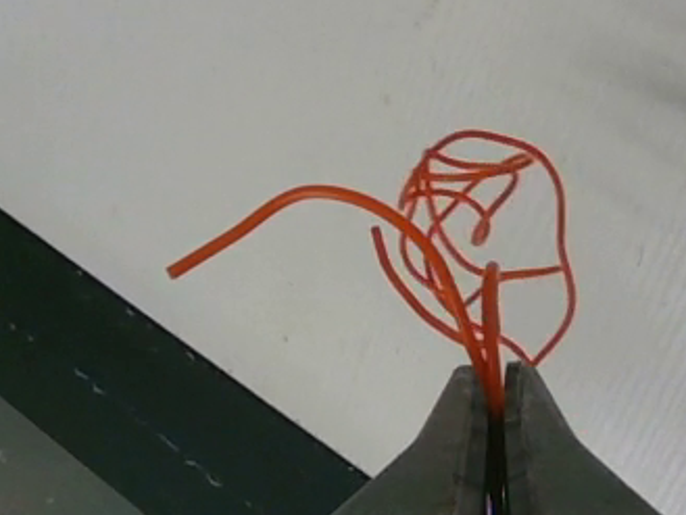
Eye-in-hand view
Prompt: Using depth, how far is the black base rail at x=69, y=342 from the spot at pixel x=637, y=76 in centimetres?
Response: 37

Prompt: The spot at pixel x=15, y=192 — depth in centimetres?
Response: 53

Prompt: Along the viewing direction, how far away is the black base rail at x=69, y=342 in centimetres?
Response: 54

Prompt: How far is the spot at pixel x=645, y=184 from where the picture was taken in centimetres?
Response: 30

